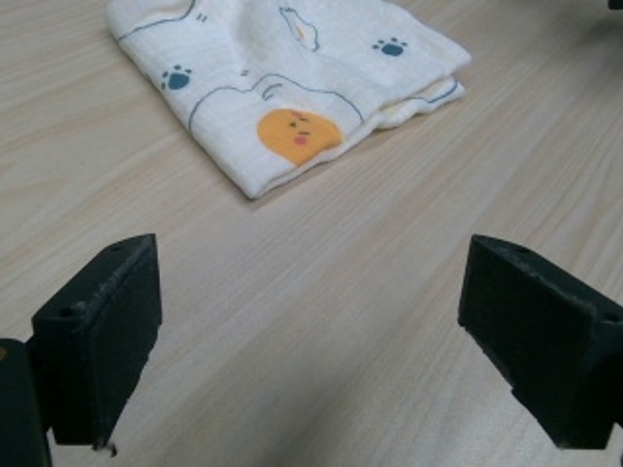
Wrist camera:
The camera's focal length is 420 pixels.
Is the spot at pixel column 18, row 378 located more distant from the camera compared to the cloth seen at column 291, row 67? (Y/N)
N.
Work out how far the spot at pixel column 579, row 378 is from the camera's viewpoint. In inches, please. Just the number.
2.8
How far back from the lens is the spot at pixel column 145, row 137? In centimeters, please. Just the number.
18.3
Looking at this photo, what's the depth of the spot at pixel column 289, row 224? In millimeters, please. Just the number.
169
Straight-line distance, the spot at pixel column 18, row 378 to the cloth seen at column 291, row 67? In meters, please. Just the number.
0.182
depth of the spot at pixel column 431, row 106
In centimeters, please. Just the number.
22.1
